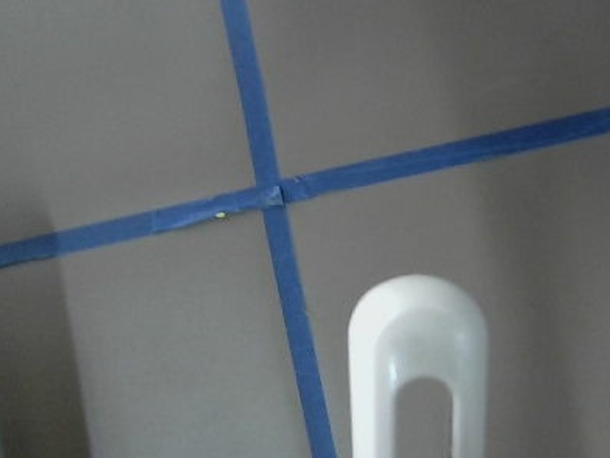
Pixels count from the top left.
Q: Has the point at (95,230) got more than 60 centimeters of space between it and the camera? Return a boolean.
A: False
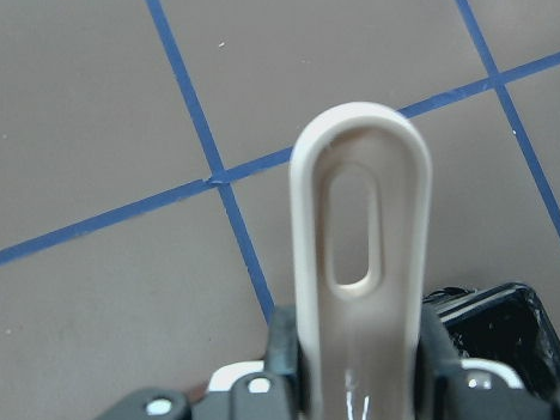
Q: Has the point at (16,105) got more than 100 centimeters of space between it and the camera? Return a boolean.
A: False
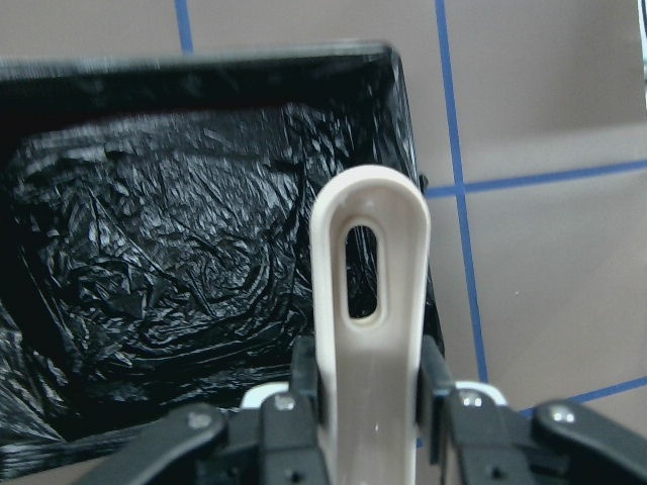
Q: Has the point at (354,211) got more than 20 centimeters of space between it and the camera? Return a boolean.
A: False
